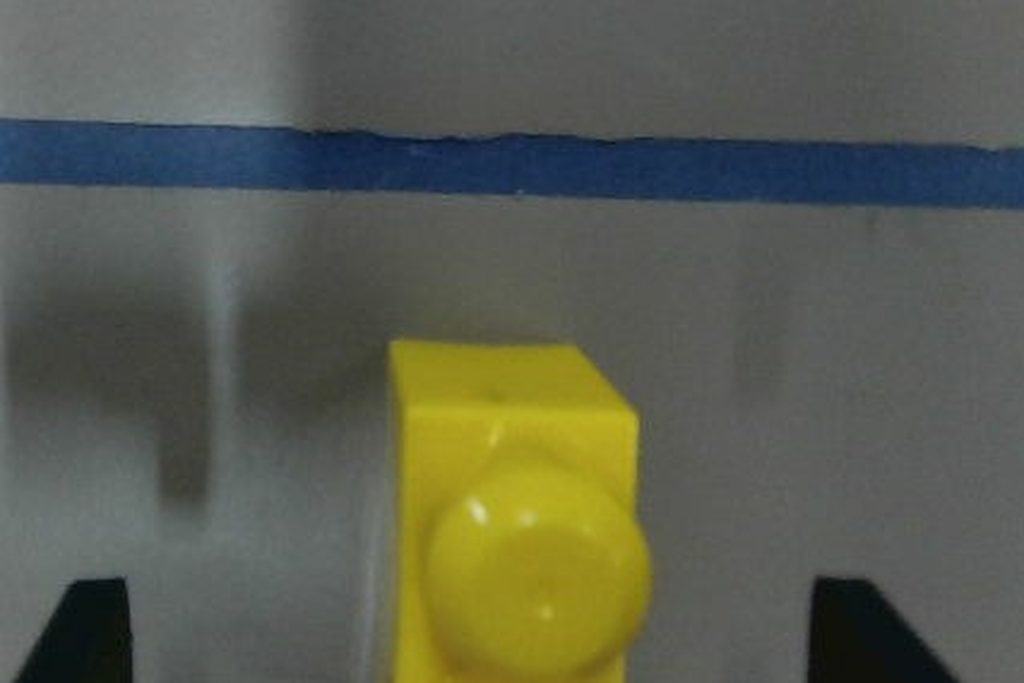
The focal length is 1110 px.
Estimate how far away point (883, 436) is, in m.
0.186
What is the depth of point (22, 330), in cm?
17.8
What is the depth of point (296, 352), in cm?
18.0
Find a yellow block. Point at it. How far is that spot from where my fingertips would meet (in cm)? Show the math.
Where the fingertips would meet: pixel (477, 594), depth ≈ 16.0 cm
Yellow block: pixel (520, 544), depth ≈ 13.4 cm
Ahead = object depth − fingertip depth = 13.4 − 16.0 = -2.6 cm
Right of the fingertips ≈ 0.3 cm
Down from the fingertips ≈ -1.6 cm
Total distance = √(ahead² + right² + down²) = √((-2.6)² + 0.3² + (-1.6)²) = 3.1 cm
